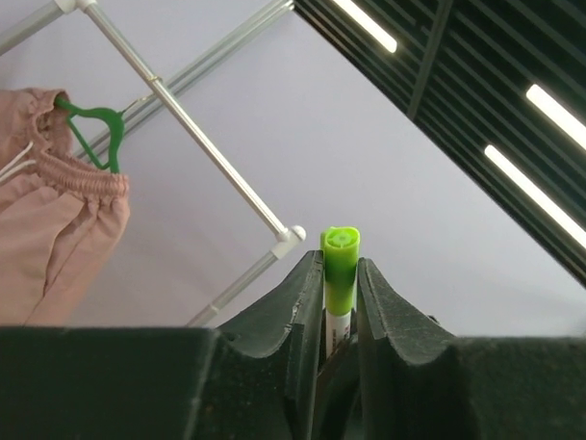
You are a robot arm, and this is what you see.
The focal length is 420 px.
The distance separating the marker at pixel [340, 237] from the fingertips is 16 millimeters.
